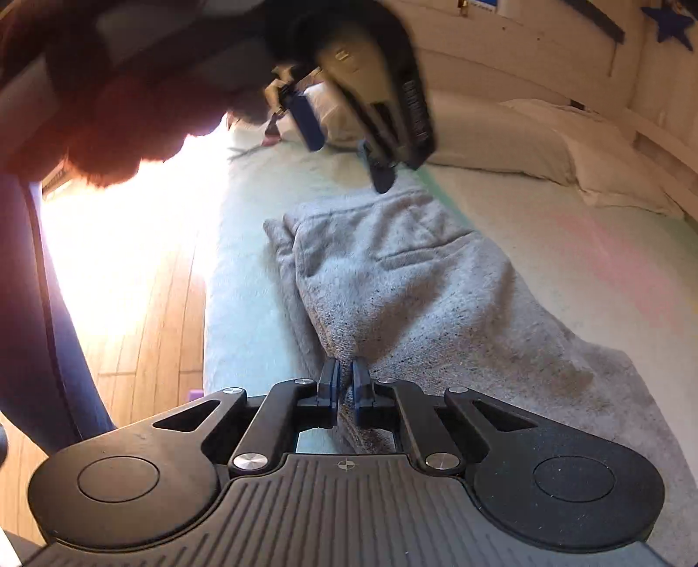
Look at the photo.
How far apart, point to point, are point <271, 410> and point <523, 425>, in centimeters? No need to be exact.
about 6 centimeters
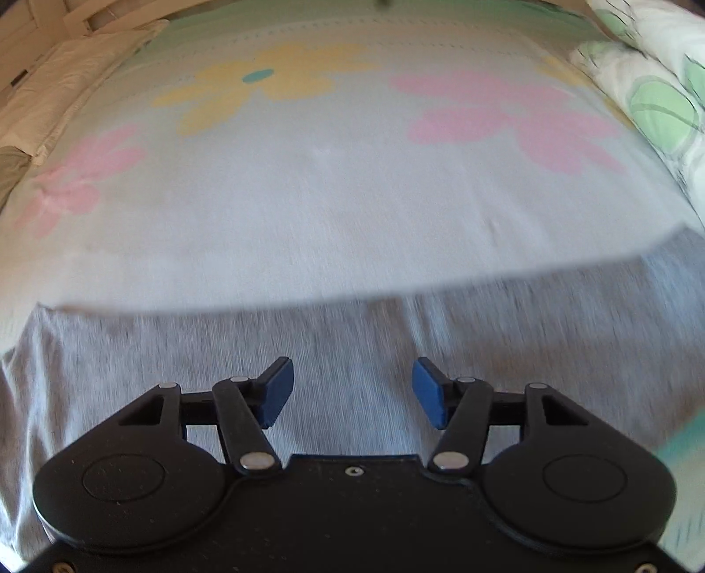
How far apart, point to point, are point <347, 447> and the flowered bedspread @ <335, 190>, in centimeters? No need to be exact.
about 19 centimeters
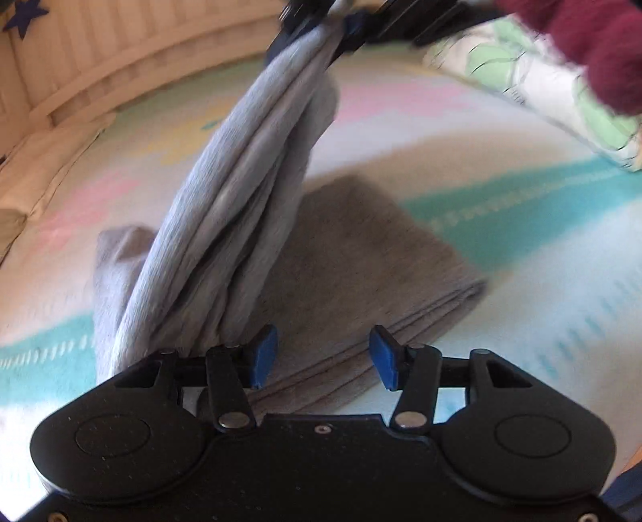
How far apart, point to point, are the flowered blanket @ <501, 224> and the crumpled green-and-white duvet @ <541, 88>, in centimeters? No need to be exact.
about 35 centimeters
